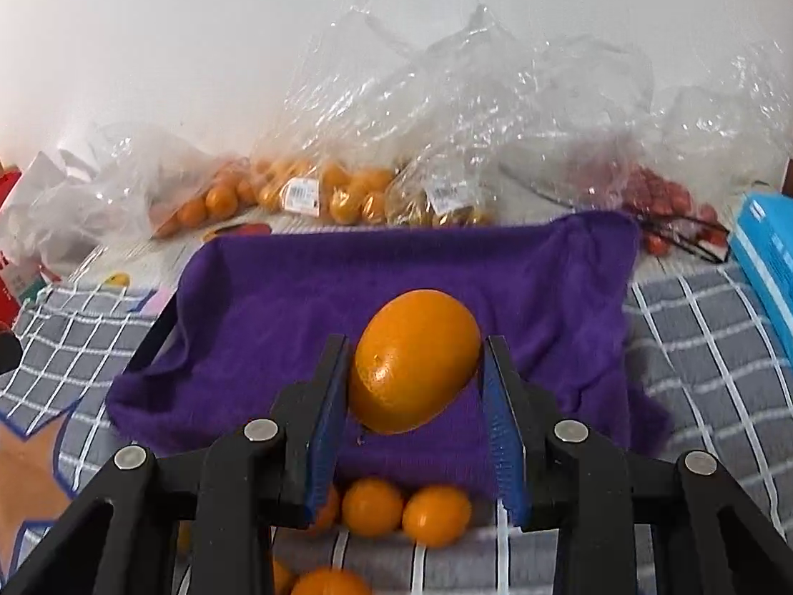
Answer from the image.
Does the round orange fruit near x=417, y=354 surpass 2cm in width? Yes.
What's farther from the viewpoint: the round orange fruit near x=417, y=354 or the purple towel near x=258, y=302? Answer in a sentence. I think the purple towel.
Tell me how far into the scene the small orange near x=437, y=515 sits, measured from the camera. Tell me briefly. Roughly 18.4cm.
